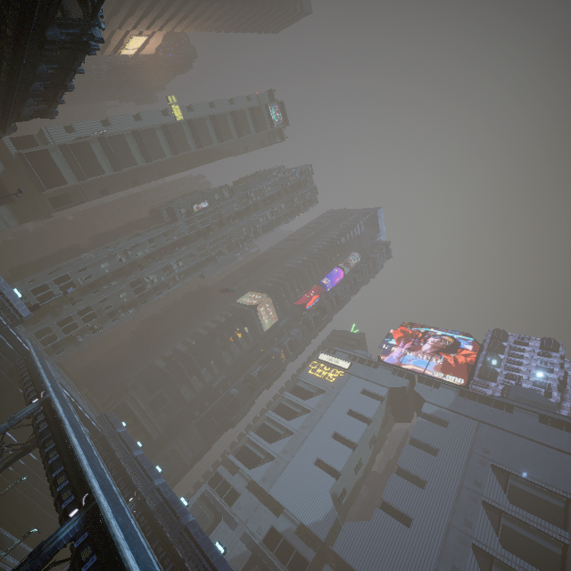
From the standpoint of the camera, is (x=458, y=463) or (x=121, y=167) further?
(x=121, y=167)

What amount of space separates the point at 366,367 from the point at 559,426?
34.2 meters

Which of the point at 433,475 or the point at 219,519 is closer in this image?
the point at 433,475

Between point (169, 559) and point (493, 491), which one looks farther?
point (493, 491)

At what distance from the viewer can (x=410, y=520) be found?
4181cm

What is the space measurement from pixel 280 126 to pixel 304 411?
72512 mm

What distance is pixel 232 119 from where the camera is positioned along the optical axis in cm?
6612

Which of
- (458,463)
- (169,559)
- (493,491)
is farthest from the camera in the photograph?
(458,463)

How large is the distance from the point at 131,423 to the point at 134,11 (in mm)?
76724

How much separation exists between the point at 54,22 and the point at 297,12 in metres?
85.2

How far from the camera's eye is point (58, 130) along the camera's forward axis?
46219 millimetres

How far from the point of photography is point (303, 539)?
4566 centimetres

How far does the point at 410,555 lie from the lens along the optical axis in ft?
126

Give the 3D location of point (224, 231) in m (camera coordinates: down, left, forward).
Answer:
(-12.41, 14.05, 65.62)

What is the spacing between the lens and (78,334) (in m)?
47.9

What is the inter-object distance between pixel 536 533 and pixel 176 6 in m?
102

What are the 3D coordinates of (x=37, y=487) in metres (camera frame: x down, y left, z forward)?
(23.78, 29.13, 33.59)

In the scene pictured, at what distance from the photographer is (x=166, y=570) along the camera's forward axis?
914 inches

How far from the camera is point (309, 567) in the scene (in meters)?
40.4

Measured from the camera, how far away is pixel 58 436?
59.5 ft

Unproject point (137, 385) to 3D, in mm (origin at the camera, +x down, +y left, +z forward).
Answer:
(20709, 30466, 58906)

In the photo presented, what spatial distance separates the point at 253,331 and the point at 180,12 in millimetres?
70291

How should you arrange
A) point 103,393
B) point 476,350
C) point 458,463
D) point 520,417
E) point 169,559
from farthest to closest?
point 476,350, point 103,393, point 520,417, point 458,463, point 169,559
